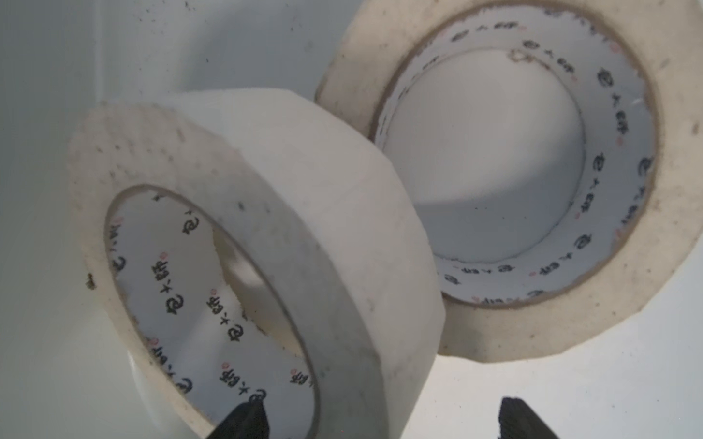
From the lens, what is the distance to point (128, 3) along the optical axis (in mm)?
135

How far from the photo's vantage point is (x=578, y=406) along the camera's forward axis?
5.44 inches

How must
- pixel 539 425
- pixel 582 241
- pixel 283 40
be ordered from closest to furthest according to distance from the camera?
pixel 539 425 < pixel 582 241 < pixel 283 40

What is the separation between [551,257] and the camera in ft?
0.357

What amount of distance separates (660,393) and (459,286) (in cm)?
10.8

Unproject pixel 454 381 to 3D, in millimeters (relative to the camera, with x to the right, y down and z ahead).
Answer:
(48, 69, 146)

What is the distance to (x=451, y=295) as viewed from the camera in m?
0.109

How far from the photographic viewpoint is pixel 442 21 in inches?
3.49

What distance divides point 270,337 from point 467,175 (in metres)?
0.101

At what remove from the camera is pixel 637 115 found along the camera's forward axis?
85 mm

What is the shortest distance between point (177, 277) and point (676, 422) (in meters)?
0.216

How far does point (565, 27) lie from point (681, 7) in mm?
26

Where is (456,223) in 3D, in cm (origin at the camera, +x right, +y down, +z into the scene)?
(4.3, 0.2, 12.9)

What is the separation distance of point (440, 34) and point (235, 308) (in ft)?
0.394

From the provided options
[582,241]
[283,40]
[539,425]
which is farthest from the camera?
[283,40]

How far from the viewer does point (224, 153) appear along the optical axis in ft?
0.223

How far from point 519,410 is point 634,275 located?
5.0 centimetres

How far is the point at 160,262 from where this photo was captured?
120 mm

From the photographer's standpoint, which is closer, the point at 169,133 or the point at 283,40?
the point at 169,133

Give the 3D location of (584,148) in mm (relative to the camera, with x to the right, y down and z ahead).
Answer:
(87, -25, 111)

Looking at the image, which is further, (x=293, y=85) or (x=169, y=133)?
(x=293, y=85)

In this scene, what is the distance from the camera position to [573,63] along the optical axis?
96mm

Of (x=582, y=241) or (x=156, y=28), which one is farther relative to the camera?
(x=156, y=28)
